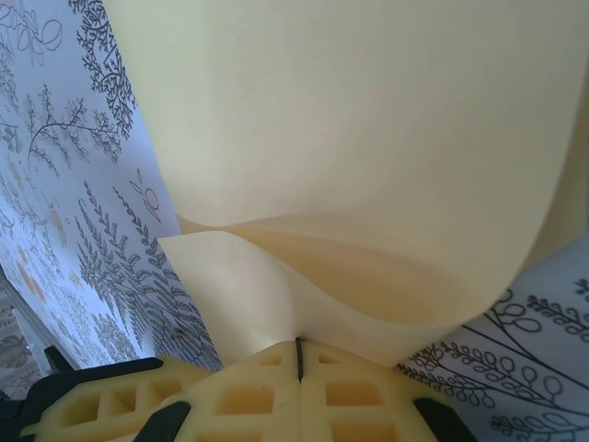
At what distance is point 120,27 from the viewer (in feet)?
0.305

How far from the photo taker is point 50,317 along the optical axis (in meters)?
0.355

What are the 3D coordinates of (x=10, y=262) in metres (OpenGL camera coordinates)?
(-0.324, -0.048, -0.402)

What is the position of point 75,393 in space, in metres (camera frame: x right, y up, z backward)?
(-0.069, -0.054, -0.111)

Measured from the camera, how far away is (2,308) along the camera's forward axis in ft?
1.857

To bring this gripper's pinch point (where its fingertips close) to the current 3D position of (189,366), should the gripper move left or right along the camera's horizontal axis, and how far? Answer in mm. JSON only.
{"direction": "left", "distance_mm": 38}

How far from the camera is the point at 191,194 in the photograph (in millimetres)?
101

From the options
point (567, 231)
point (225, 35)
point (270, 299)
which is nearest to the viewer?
point (567, 231)

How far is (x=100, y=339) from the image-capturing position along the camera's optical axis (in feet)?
0.800

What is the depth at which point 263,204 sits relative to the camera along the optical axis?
0.274ft

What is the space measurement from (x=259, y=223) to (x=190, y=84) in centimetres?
3.7

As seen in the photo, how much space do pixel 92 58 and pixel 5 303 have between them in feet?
2.084

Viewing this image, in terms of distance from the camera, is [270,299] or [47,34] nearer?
[270,299]

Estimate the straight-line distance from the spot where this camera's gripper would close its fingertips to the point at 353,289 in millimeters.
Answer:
30

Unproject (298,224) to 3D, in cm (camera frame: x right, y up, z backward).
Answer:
(0.0, -0.1, -7.9)

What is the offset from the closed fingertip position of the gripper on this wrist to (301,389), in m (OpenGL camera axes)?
(0.000, 0.004, 0.027)

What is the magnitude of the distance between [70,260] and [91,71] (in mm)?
148

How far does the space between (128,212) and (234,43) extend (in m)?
0.088

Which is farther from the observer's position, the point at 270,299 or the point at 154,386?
the point at 154,386

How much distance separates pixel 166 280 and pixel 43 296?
0.921 ft

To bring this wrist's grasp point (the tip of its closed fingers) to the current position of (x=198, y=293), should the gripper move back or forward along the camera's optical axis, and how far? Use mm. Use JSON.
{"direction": "forward", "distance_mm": 26}

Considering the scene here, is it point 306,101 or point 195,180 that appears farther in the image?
point 195,180

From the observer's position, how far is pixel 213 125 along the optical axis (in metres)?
0.084

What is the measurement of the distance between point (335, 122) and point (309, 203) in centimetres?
1.8

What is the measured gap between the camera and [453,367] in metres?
0.065

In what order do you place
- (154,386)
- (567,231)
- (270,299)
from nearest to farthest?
(567,231) < (270,299) < (154,386)

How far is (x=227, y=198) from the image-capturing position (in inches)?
3.59
